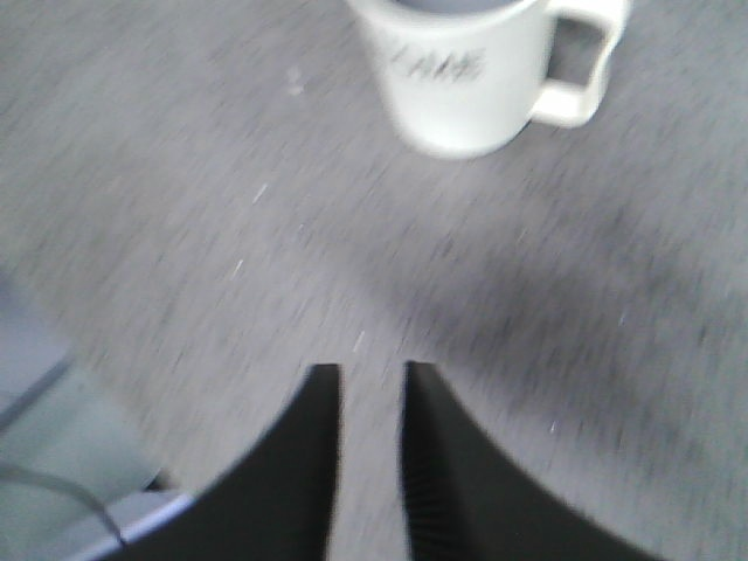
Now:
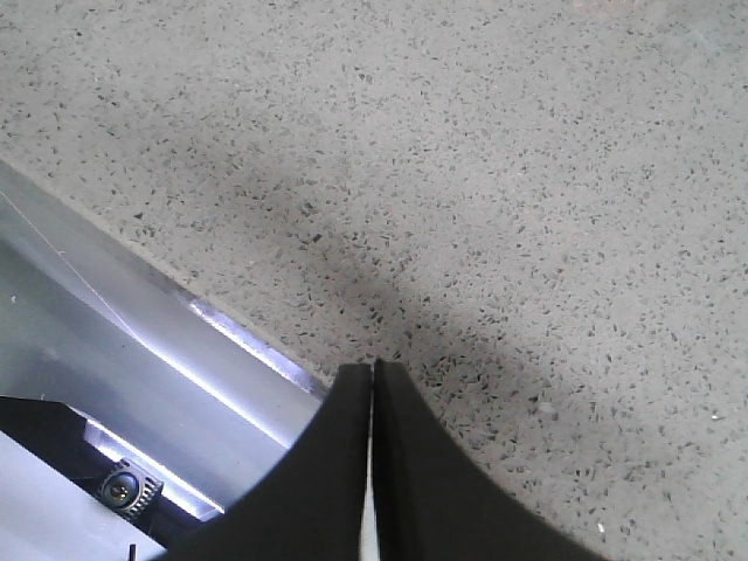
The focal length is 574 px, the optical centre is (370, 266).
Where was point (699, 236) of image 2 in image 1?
out of view
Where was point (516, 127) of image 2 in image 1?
out of view
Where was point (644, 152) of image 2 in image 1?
out of view
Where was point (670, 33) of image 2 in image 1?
out of view
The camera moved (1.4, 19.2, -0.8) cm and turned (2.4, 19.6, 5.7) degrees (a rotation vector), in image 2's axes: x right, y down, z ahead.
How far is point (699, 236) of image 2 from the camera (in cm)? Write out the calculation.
Same point in image 1: out of view, so can't triangulate
Depth ≈ 23.9 cm
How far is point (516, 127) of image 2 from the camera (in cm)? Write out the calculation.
Same point in image 1: out of view, so can't triangulate
Depth ≈ 25.1 cm
